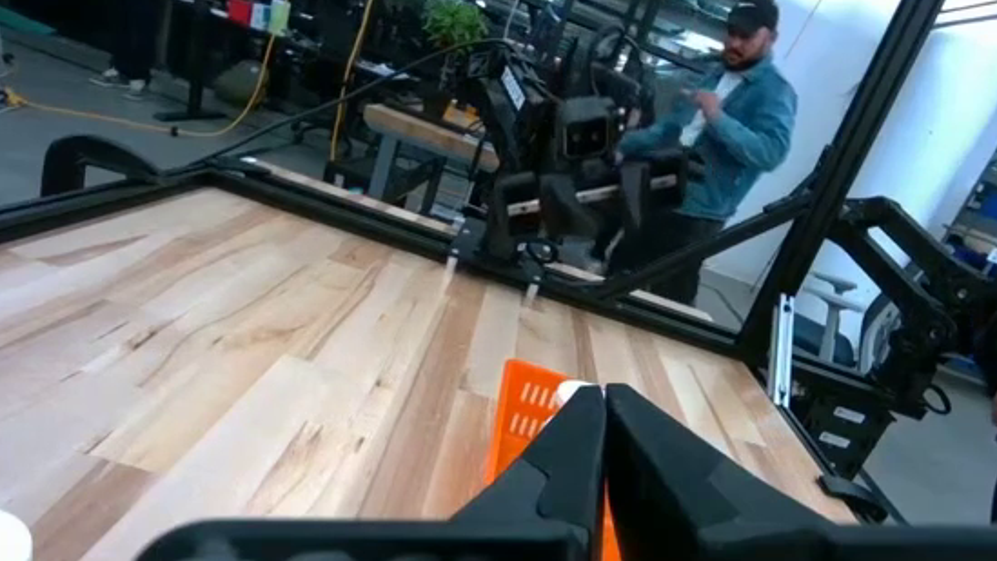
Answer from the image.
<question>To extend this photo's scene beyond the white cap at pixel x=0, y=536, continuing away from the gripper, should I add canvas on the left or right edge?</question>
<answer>left</answer>
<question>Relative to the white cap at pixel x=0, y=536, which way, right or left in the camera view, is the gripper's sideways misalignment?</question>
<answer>right</answer>
